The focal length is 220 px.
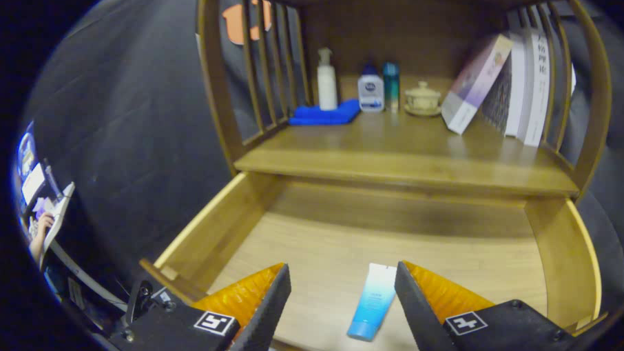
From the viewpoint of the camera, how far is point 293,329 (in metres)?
0.20

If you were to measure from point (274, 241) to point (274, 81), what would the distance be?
36.6 cm

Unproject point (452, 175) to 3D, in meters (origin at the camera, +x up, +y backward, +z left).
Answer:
(0.001, -0.224, -0.164)

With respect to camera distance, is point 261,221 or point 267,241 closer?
point 267,241

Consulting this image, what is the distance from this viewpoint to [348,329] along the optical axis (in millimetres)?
181

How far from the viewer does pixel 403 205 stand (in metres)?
0.36

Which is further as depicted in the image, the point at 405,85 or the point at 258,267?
the point at 405,85

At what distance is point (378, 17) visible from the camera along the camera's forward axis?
0.38m

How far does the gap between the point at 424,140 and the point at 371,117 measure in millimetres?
174

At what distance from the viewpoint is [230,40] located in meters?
0.81

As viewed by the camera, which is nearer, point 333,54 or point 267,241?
point 267,241

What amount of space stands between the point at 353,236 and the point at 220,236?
202 mm

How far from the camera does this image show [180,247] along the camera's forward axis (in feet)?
0.76

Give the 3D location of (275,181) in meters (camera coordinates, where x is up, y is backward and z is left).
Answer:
(-0.013, -0.425, 0.070)

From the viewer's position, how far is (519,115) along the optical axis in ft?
0.83

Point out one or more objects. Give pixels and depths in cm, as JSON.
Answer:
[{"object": "flat blue tube", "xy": [372, 301], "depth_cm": 20.0}, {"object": "pulled-out wooden drawer", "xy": [209, 231], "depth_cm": 28.2}]

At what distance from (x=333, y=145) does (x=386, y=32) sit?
0.36m

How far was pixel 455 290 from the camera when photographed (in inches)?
3.28
